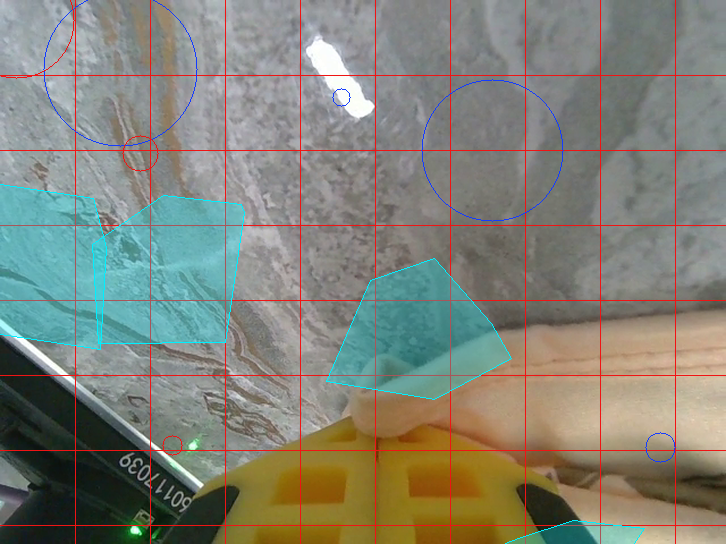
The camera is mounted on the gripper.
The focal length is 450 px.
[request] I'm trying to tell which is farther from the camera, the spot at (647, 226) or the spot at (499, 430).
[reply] The spot at (499, 430).
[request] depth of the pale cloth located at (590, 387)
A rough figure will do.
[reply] 3 inches.
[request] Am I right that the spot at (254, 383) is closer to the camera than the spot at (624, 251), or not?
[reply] No.
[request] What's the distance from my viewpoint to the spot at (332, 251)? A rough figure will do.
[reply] 3 inches.
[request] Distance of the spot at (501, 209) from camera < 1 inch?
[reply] No.
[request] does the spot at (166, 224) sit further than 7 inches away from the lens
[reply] No.
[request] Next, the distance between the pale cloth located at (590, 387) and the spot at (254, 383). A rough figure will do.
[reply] 3 inches.
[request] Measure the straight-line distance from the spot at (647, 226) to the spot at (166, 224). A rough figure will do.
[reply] 3 inches.
